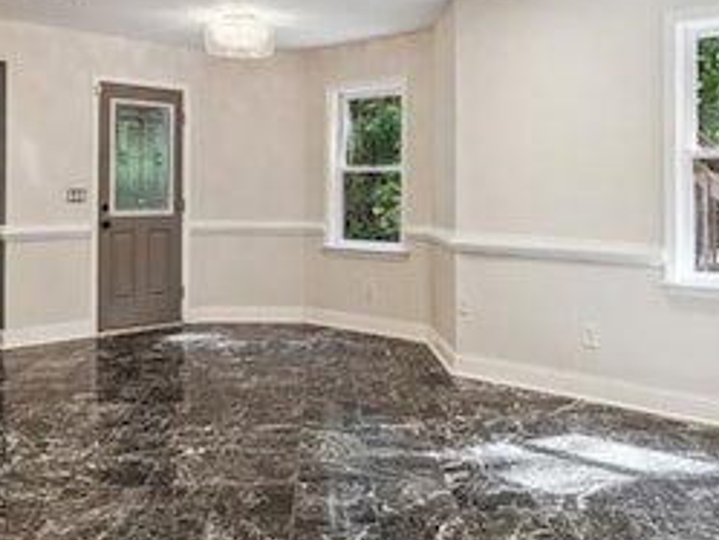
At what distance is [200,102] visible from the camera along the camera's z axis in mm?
7268

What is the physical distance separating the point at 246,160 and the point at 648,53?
409cm

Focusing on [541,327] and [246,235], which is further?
[246,235]

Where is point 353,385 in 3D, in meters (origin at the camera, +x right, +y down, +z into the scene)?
(-0.03, 0.70, 5.14)

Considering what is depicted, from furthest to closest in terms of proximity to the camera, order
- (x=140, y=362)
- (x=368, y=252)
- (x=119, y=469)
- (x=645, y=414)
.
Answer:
1. (x=368, y=252)
2. (x=140, y=362)
3. (x=645, y=414)
4. (x=119, y=469)

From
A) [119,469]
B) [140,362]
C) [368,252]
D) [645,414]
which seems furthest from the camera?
[368,252]

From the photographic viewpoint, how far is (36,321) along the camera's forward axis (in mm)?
6446

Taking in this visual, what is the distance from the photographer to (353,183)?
7135mm

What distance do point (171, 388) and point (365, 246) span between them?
2467 millimetres

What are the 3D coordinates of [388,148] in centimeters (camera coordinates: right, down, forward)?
(26, -109, 684)

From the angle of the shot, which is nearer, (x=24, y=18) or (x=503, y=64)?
(x=503, y=64)

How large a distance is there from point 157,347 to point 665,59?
421cm

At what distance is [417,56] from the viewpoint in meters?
6.41

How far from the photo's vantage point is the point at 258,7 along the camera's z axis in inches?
215

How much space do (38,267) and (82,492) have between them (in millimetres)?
3504

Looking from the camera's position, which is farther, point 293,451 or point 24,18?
point 24,18

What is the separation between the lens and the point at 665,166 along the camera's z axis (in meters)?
4.35

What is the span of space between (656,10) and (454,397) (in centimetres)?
253

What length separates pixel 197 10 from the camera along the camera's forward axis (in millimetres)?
5561

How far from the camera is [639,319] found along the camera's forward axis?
4.55 meters

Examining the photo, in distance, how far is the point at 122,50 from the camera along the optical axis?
6733 millimetres

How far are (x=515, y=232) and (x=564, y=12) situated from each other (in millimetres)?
1401

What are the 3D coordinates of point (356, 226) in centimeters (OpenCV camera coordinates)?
(-2, -42, 714)
